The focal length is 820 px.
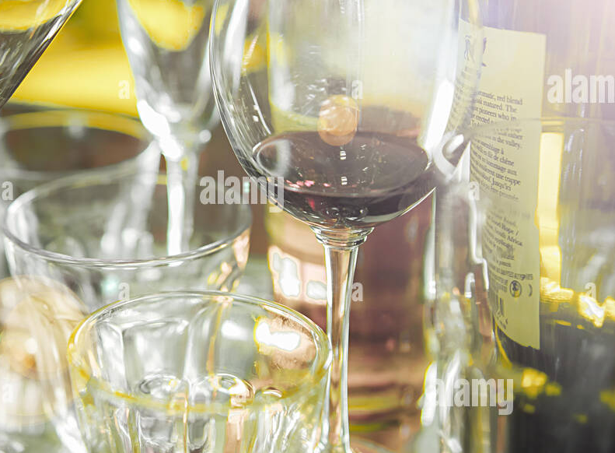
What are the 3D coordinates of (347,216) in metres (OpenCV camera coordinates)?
(0.01, 0.00, 0.29)

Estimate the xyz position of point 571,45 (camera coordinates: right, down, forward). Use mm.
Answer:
(104, -72, 334)

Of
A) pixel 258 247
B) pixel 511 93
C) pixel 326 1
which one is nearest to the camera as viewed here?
pixel 326 1

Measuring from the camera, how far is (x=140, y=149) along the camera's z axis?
1.53ft

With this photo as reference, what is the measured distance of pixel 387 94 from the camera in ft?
0.92

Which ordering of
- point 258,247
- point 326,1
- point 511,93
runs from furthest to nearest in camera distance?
1. point 258,247
2. point 511,93
3. point 326,1

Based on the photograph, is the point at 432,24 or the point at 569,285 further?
the point at 569,285

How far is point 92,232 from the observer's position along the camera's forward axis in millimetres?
397

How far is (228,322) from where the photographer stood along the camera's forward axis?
289 millimetres

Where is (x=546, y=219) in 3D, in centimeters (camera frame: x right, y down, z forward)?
(9, 0, 33)

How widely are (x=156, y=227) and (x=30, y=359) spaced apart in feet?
0.30

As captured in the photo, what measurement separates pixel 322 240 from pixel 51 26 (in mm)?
134

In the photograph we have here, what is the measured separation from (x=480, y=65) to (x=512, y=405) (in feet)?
0.41

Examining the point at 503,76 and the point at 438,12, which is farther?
the point at 503,76

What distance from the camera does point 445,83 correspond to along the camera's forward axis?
0.91 ft

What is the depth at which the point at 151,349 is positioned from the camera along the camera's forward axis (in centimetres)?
29

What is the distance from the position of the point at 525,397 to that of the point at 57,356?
18 cm

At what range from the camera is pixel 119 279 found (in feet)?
0.99

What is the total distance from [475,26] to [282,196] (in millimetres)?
87

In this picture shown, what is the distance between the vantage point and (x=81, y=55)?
2.46 ft

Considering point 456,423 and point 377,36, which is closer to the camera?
point 377,36

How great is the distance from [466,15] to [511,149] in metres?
0.06

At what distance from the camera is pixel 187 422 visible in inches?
10.4
